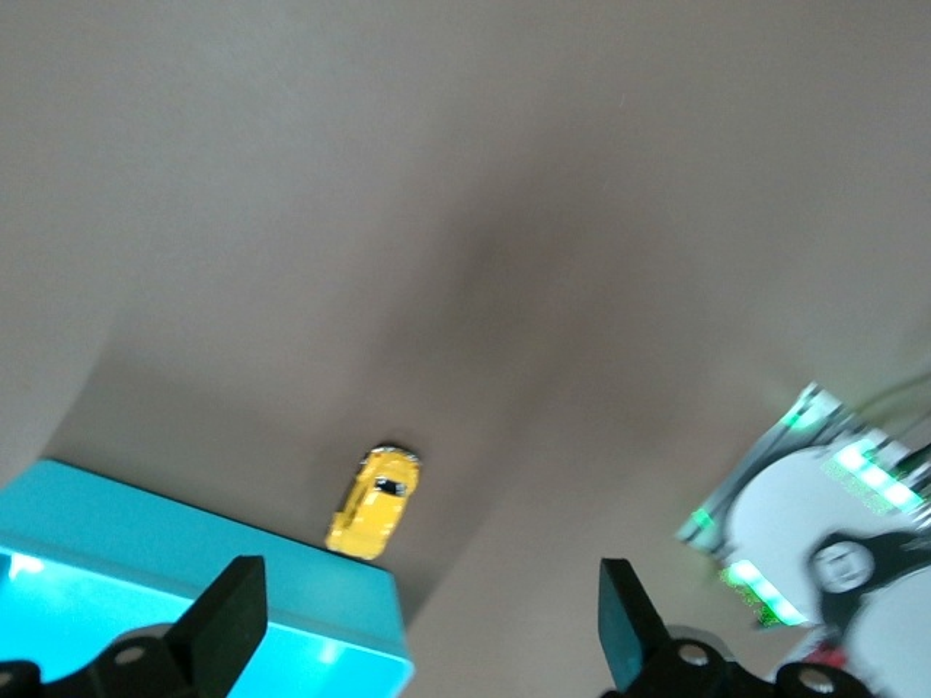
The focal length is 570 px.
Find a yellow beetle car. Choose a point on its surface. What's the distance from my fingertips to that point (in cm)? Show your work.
Where the fingertips would meet: pixel (434, 568), depth ≈ 16.4 cm
Yellow beetle car: pixel (389, 476), depth ≈ 45.2 cm
Forward = object depth − fingertip depth = 45.2 − 16.4 = 28.8 cm
Right of the fingertips ≈ -5.4 cm
Down from the fingertips ≈ 3.5 cm
Straight-line distance = √(forward² + right² + down²) = √(28.8² + (-5.4)² + 3.5²) = 29.5 cm
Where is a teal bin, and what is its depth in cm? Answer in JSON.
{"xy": [105, 559], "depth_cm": 36.7}
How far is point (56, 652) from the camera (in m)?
0.485
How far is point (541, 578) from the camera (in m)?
0.556
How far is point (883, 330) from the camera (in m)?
0.516
